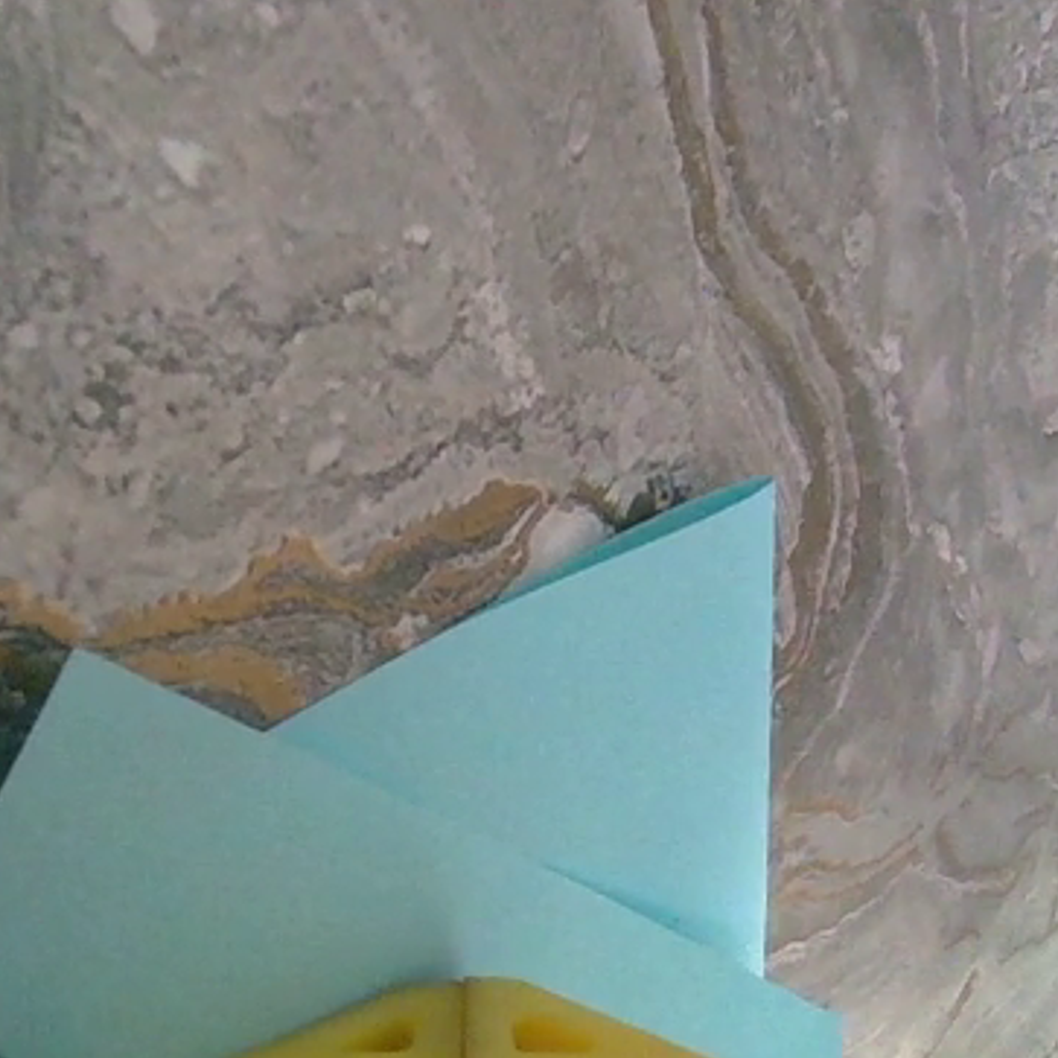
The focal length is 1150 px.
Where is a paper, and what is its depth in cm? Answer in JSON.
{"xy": [587, 724], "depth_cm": 9.6}
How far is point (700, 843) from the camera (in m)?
0.11
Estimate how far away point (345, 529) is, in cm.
7.5
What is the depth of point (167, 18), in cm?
5.8
